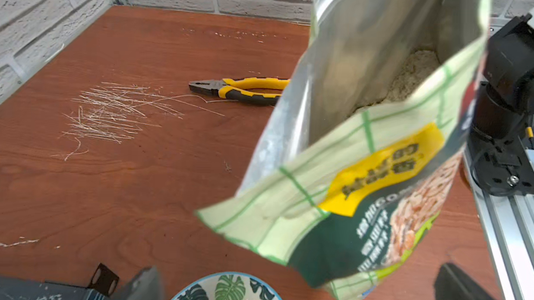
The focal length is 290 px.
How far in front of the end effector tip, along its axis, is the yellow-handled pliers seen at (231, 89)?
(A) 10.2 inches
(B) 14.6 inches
B
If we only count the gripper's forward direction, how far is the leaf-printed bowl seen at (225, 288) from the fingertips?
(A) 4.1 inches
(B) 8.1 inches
A
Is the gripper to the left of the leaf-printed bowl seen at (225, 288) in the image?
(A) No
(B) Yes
A
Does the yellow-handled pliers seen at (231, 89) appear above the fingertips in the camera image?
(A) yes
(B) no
A
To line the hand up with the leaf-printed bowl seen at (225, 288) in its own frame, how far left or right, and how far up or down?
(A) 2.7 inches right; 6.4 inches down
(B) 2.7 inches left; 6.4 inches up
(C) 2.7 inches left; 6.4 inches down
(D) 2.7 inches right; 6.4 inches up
C
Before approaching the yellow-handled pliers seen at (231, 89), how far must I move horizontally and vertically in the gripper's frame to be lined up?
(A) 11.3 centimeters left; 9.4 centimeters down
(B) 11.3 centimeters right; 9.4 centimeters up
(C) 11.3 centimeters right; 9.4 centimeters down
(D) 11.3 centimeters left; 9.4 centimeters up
A
